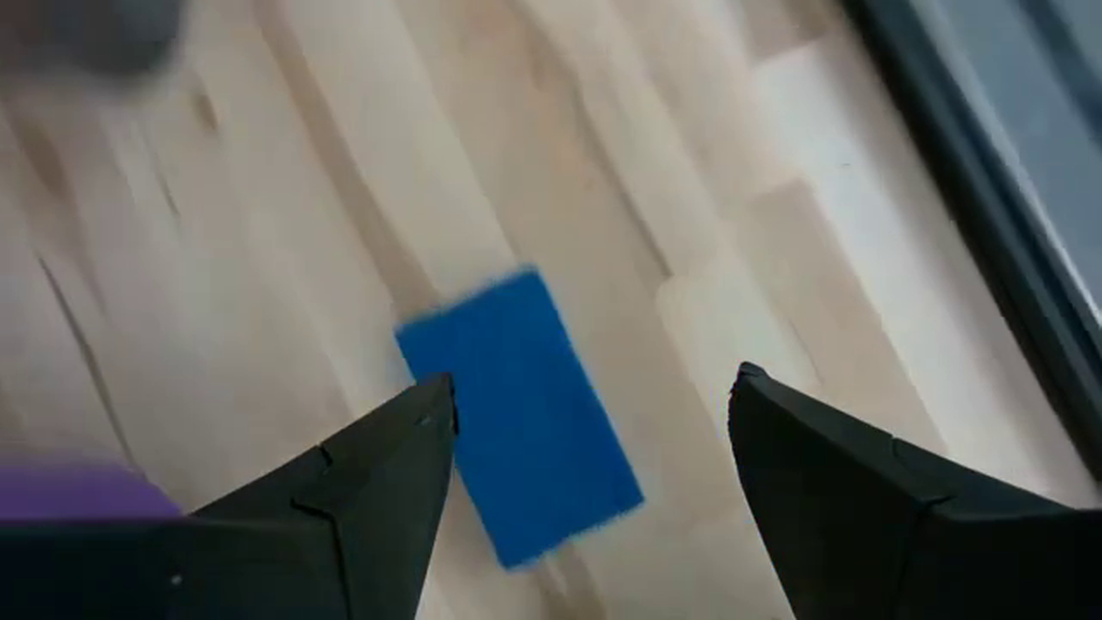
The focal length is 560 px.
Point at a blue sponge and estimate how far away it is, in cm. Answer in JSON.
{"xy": [526, 419], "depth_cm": 22.1}
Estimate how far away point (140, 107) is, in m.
0.239
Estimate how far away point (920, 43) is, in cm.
24.7
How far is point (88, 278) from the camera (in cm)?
23.1
